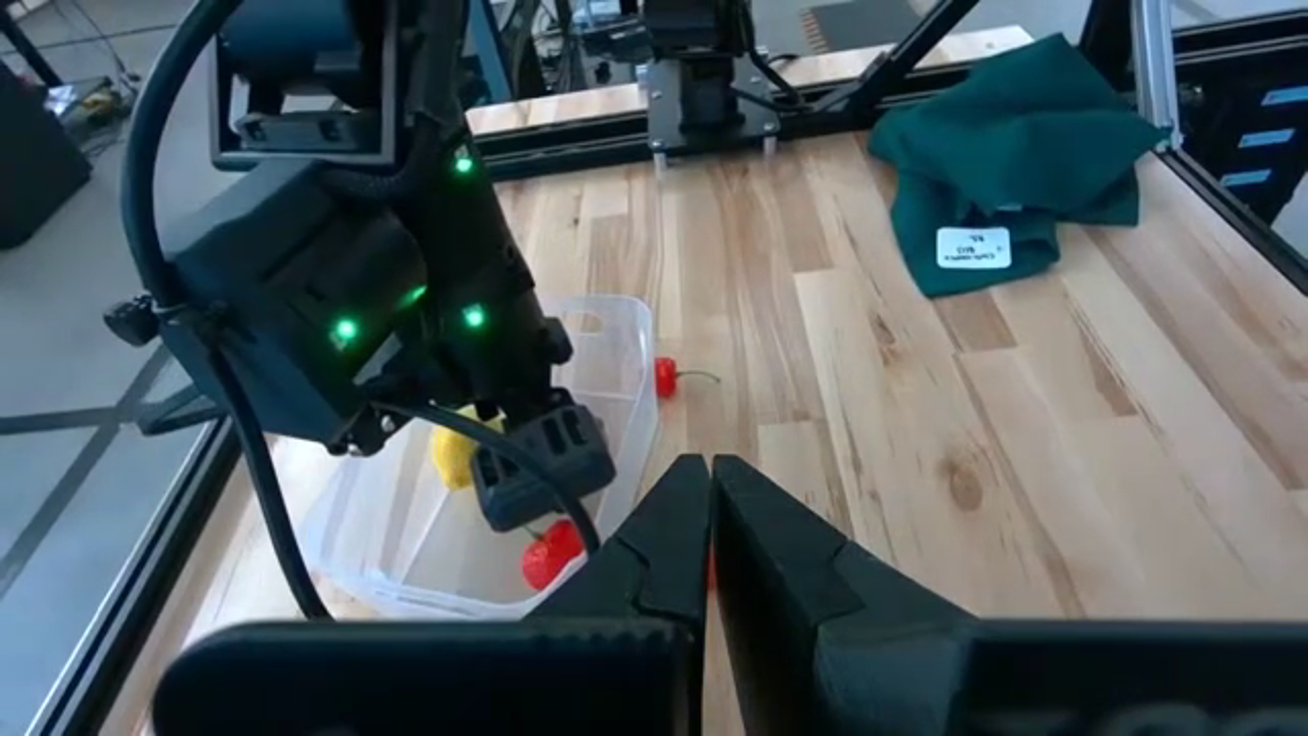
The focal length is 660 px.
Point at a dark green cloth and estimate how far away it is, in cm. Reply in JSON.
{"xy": [1024, 142], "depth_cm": 50.0}
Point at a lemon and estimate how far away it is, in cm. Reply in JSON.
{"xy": [452, 458], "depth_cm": 40.5}
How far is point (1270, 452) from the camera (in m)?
0.358
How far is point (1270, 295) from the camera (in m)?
0.433
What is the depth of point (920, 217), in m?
0.529
